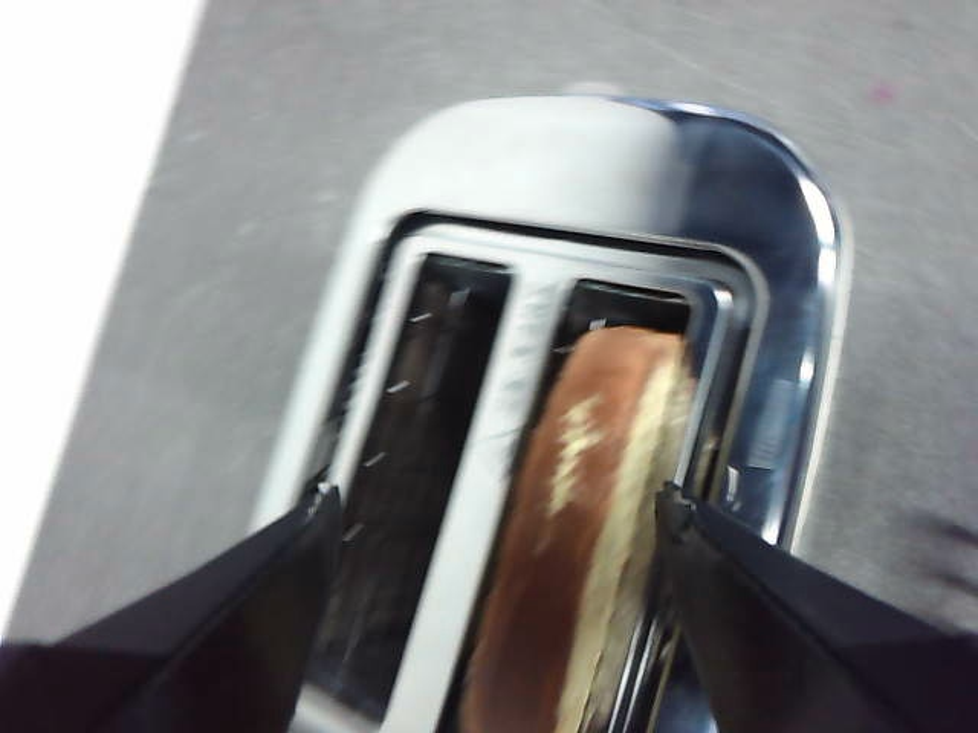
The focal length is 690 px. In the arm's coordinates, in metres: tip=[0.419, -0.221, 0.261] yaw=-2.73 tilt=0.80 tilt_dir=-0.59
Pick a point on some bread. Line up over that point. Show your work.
Bread: pixel (596, 489)
Spot straight below the gripper: (561, 516)
Error right in the picture ≈ 0.008 m
Error up in the picture ≈ 0.005 m
Picture right, in the arm's axes = (cos(yaw), sin(yaw)) = (cos(-2.73), sin(-2.73)) = (-0.916, -0.400)
Picture up, in the arm's axes = (-sin(yaw), cos(yaw)) = (0.400, -0.916)
Move = error right × picture right + error up × picture up = 0.008 × (-0.916, -0.400) + 0.005 × (0.400, -0.916) = (-0.005, -0.008) m
Goal = tip + move = (0.419, -0.221) + (-0.005, -0.008) = (0.414, -0.229) m
Distance to move = √((-0.005)² + (-0.008)²) = 0.009 m
Lined up to begin with (within 0.02 m)? 0.009 < 0.02, so yes
